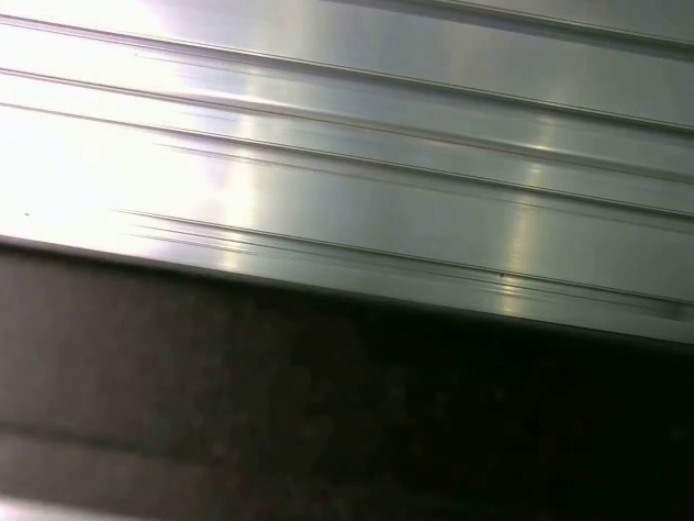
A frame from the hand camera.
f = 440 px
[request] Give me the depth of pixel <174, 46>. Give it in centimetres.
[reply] 19.5 cm, roughly.
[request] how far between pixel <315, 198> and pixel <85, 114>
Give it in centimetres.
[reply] The distance is about 11.1 cm.
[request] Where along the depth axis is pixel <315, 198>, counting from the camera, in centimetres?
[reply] Roughly 19.7 cm from the viewpoint.
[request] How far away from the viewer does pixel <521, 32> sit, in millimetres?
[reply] That's 194 mm.
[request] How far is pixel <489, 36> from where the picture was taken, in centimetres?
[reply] 19.4 cm or so.
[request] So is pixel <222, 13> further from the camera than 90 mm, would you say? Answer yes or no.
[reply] Yes.
